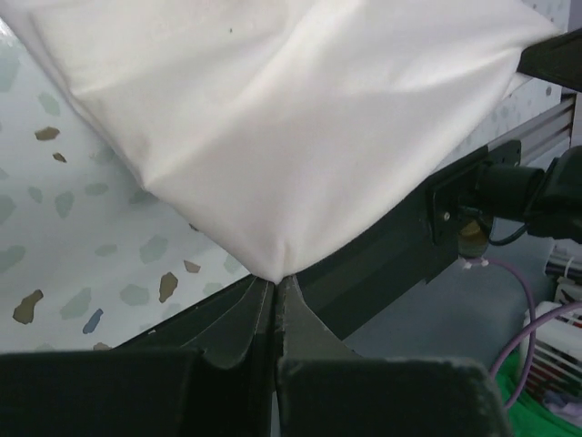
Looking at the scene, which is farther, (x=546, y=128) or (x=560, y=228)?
(x=546, y=128)

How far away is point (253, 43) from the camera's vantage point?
20.1 centimetres

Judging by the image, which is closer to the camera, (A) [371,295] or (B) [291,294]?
(B) [291,294]

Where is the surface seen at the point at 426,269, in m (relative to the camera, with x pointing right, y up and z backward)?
(0.148, -0.056, -0.406)

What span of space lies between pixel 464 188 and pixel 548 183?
80 mm

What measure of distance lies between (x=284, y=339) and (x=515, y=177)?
387 millimetres

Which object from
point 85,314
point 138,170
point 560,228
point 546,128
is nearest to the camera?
point 138,170

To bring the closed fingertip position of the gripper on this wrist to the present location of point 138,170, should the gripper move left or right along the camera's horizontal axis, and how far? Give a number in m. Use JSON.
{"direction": "left", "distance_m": 0.074}

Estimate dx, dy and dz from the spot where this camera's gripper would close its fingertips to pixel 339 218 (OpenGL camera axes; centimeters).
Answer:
(2.8, 2.6, -1.5)

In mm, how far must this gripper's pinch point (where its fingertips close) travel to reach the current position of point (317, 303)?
174

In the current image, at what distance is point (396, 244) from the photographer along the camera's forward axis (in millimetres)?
365

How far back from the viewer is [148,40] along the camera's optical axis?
0.185 meters

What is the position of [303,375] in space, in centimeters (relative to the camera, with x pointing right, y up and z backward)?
(0.1, -1.4, -3.2)

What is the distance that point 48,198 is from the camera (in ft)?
0.595

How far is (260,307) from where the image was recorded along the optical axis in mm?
102

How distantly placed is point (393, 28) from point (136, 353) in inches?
9.01

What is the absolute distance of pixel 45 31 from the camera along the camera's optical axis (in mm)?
164

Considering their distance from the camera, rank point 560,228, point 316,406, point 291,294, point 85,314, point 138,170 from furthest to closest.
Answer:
1. point 560,228
2. point 85,314
3. point 138,170
4. point 291,294
5. point 316,406

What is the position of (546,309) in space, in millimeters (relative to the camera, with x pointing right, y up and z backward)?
(443, -156, -623)

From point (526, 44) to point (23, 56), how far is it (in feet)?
0.900

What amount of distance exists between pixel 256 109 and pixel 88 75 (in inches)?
3.37

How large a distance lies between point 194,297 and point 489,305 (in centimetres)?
47.4

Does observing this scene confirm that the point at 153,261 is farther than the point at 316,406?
Yes

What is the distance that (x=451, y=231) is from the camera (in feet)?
1.336

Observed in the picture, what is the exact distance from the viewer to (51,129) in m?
0.176

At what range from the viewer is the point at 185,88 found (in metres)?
0.193

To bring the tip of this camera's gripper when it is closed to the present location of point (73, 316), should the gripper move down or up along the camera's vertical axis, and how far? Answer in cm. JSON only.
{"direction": "down", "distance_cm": 3.0}
